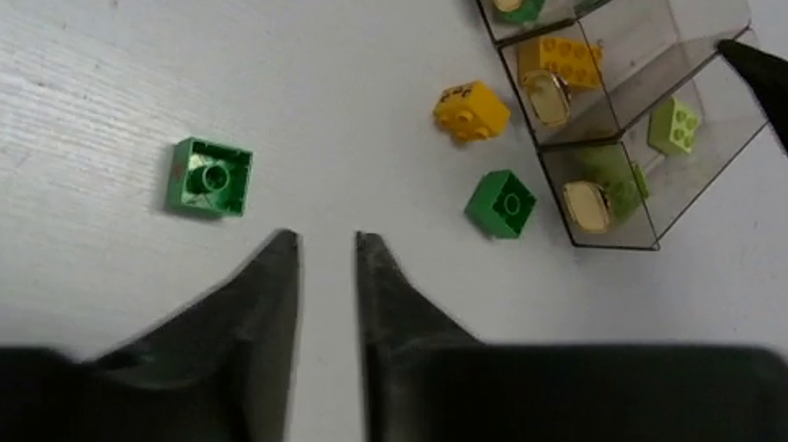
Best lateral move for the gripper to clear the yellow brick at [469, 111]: left.
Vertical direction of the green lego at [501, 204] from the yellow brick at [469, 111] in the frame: down
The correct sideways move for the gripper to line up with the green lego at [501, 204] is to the right.
